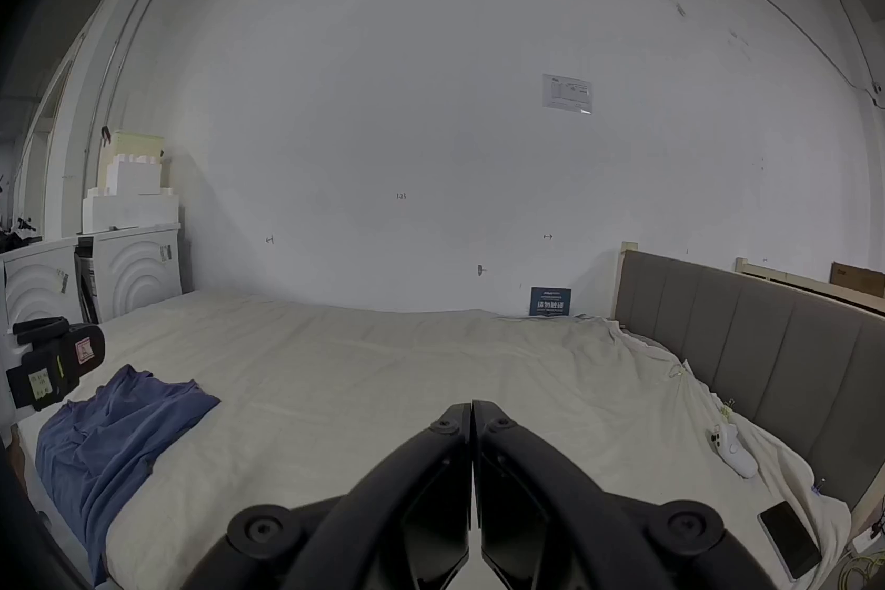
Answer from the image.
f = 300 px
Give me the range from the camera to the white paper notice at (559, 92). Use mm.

Depth: 1088mm.

